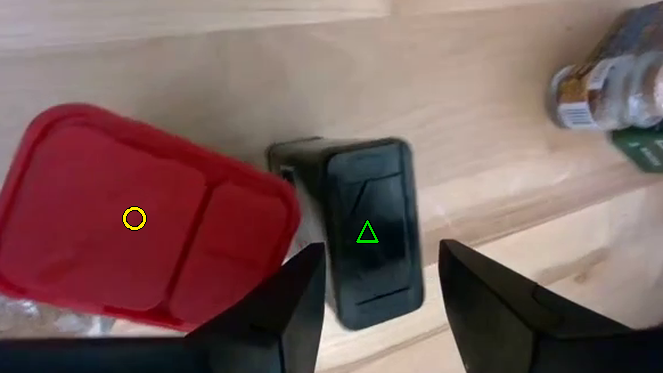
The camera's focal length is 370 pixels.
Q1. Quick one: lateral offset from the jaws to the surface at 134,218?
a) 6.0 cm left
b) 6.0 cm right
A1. a

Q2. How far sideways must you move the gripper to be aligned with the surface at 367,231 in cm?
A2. 0.3 cm left

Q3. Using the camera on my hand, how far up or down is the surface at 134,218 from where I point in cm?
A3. 1.8 cm up

